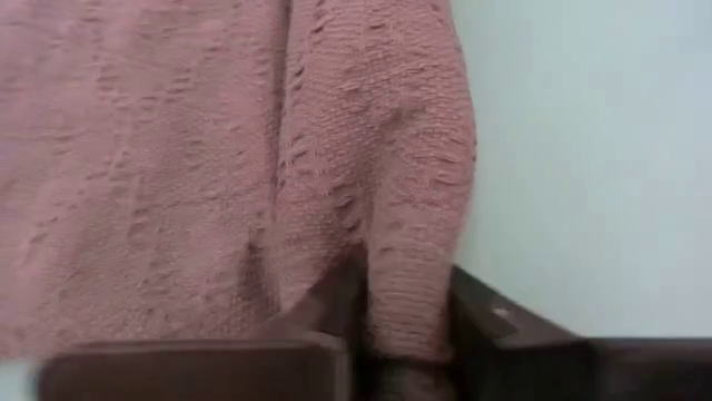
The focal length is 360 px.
excess range of the spot at pixel 255,128 relative to the spot at pixel 496,295 (inches): 3
the spot at pixel 435,221 distance from lens (inches): 3
distance camera to the spot at pixel 559,221 (inches): 5
the spot at pixel 276,85 distance from viewpoint (inches): 6
the spot at pixel 524,142 depth (inches): 6
